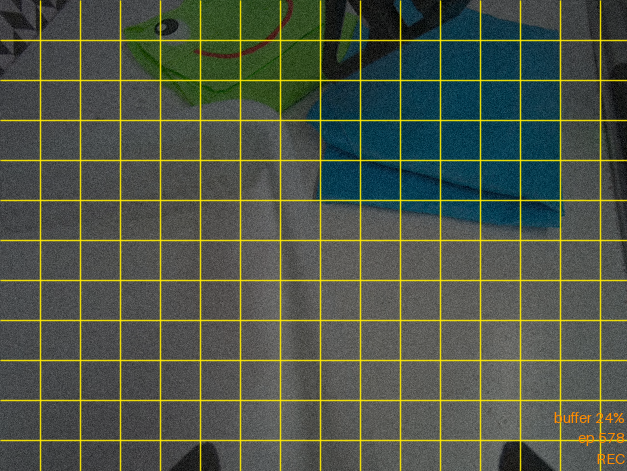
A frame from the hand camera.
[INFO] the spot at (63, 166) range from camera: 0.24 m
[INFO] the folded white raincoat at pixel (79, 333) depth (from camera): 0.26 m
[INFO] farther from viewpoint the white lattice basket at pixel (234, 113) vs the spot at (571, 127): the spot at (571, 127)
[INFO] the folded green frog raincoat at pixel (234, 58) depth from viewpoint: 0.37 m
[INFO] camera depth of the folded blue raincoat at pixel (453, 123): 0.32 m
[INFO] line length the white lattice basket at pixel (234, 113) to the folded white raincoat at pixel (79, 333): 0.20 m
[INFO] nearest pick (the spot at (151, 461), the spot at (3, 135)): the spot at (151, 461)
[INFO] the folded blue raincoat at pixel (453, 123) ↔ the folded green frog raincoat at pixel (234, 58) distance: 0.25 m
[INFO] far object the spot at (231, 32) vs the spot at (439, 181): the spot at (231, 32)
